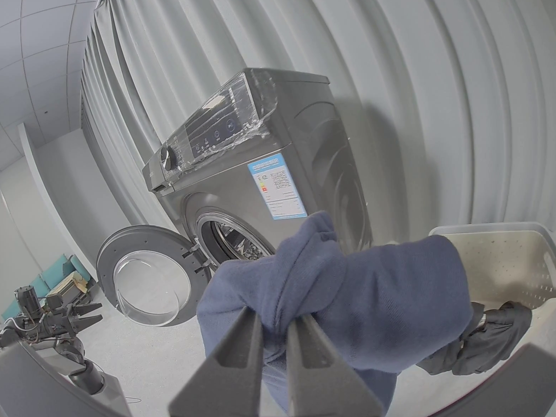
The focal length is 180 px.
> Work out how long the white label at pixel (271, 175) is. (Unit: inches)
Around 4.3 inches.
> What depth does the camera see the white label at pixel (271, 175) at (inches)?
Around 11.2 inches.
